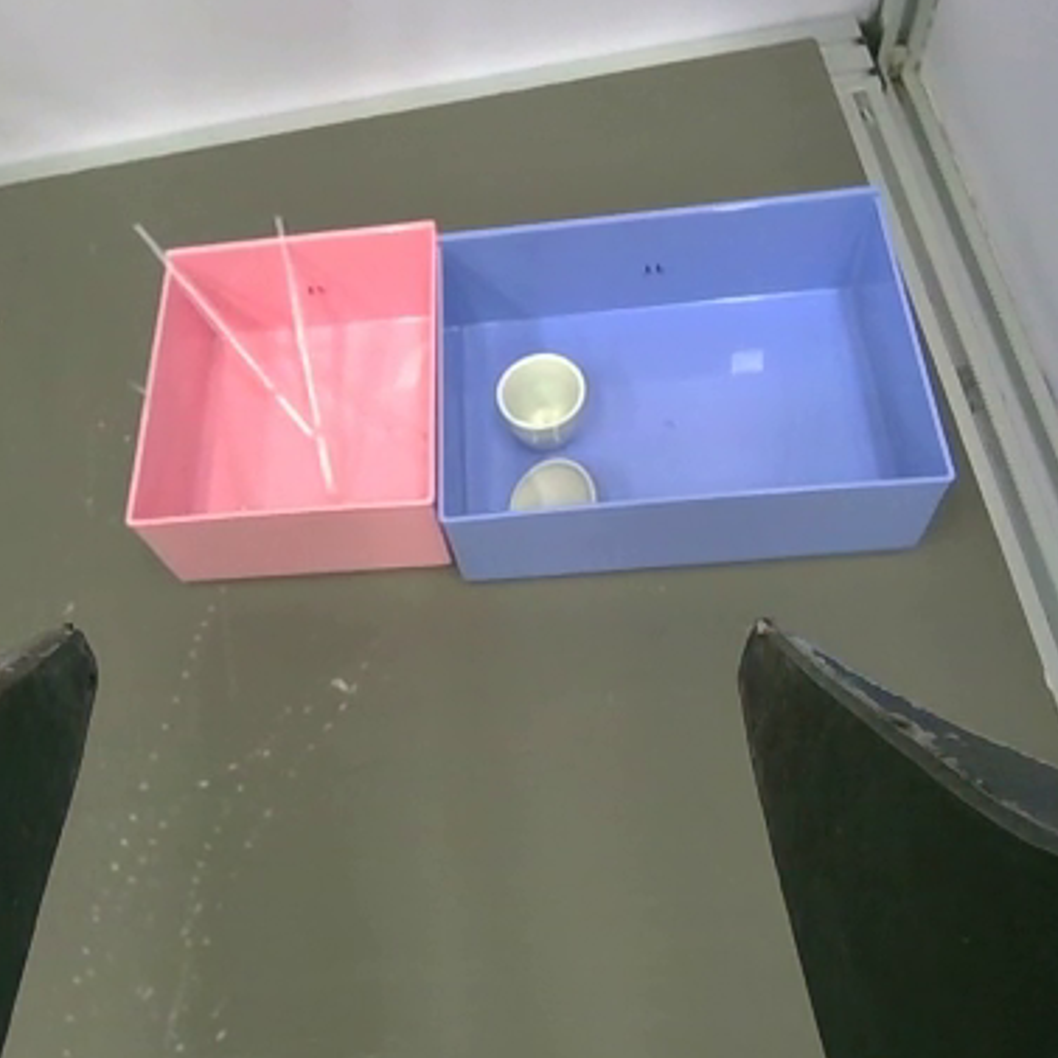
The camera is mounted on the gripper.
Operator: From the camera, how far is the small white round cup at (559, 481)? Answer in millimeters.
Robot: 562
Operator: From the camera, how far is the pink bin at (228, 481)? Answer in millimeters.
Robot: 609
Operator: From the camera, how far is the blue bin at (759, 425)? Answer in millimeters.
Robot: 576
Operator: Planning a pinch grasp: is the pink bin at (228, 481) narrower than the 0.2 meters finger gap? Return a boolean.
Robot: true
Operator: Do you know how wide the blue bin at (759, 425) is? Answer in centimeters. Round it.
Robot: 24
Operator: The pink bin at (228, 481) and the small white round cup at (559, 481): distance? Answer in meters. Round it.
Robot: 0.18
